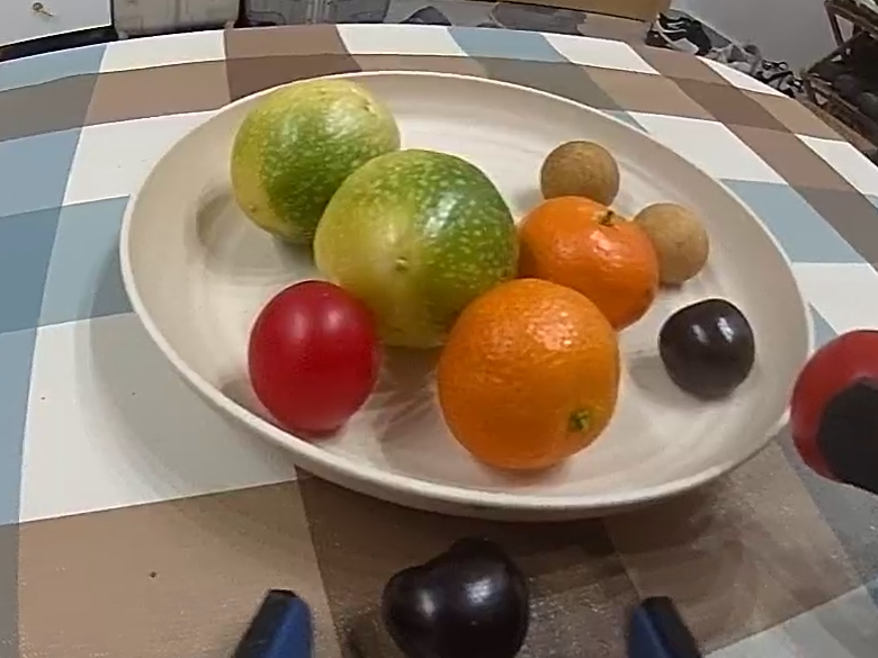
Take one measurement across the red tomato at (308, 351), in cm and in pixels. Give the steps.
True size ≈ 3.5 cm
Edge pixels: (264, 307), (362, 404)
Size in pixels = √((362 - 264)² + (404 - 307)²) = 138 px
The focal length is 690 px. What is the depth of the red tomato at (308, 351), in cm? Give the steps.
Depth = focal length · true size / size in pixels = 690 · 3.5 / 138 = 17.5 cm
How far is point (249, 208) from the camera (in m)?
0.21
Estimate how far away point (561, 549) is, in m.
0.18
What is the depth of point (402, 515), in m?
0.18
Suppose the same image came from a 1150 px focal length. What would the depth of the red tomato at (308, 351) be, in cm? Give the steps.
Depth = focal length · true size / size in pixels = 1150 · 3.5 / 138 = 29.2 cm
